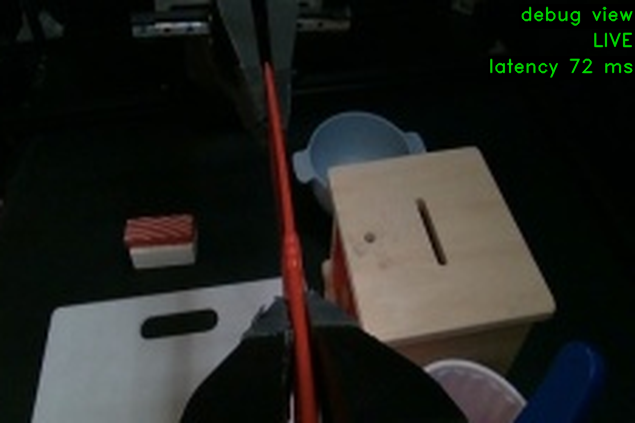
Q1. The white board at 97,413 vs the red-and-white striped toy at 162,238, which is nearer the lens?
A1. The white board sits closer.

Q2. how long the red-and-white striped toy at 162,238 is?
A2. About 0.075 m, I think.

